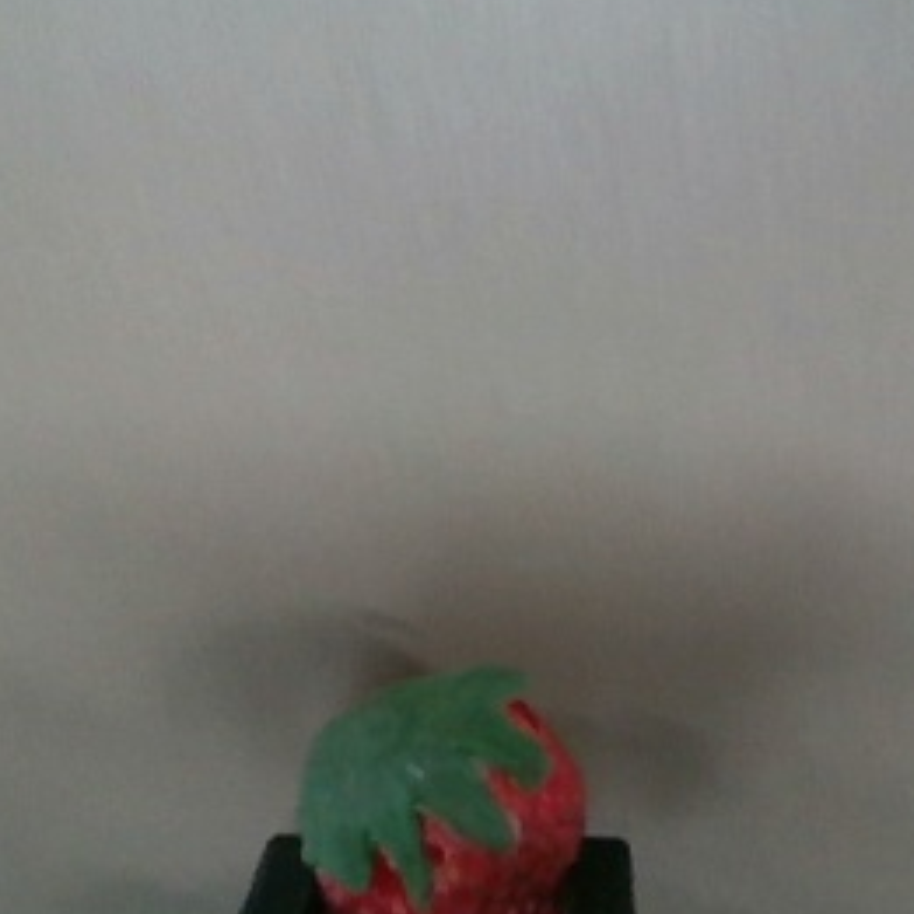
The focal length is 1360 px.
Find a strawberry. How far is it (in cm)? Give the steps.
Position in the image: (442, 803)
Opposite edges: (304, 789), (571, 861)
Apparent size = √((571 − 304)² + (861 − 789)²) = 277 px
Physical size ≈ 2.9 cm
Distance = focal length × physical size ÷ apparent size = 1360 × 2.9 ÷ 277 = 14.2 cm
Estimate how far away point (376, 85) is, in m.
0.158
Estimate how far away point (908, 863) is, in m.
0.169
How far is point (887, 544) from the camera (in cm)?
16.4
